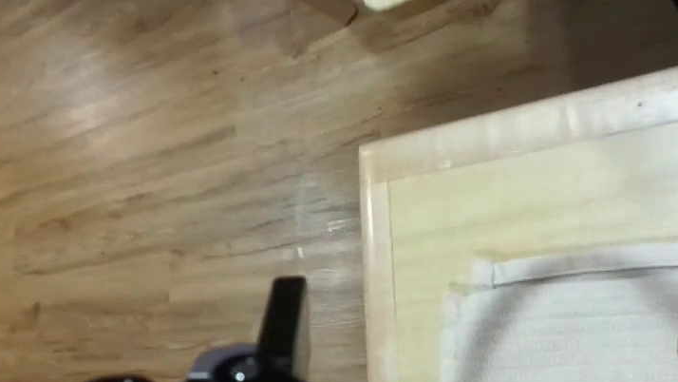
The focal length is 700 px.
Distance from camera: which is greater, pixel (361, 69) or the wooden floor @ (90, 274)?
The wooden floor @ (90, 274)
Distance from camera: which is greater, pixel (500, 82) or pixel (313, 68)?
Pixel (313, 68)
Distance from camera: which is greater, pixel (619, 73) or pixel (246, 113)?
Pixel (246, 113)
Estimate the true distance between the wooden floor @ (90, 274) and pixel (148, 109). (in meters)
0.44 m
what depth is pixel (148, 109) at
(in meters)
1.77 m
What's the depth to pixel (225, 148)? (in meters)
1.58 m
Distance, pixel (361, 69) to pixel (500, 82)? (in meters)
0.31 m
